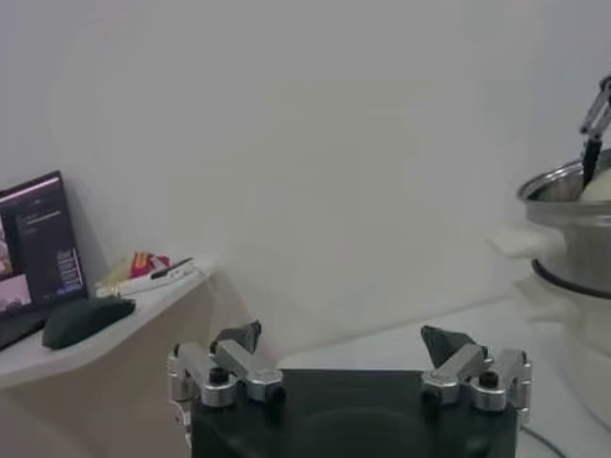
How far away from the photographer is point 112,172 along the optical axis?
77.3 centimetres

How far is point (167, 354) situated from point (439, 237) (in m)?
0.558

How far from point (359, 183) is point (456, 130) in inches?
6.83

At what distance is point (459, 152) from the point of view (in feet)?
2.094

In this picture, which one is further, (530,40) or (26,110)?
(26,110)

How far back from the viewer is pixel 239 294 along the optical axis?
75.3cm

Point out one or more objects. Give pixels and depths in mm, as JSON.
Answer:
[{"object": "laptop", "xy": [1, 249], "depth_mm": 817}]

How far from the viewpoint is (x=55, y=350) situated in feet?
1.541

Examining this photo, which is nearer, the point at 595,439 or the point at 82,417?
the point at 595,439

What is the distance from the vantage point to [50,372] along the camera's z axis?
43.6 cm

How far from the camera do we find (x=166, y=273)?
2.232 ft

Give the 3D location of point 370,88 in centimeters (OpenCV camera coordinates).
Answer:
(10.4, -22.3, 65.3)

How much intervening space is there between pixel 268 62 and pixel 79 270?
512 millimetres

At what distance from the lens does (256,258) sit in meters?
0.736

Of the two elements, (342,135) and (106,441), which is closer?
(342,135)

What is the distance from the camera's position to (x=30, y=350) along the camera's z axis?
51.9 centimetres

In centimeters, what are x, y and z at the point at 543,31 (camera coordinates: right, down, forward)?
(35.1, -29.0, 58.8)

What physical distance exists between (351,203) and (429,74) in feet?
0.774
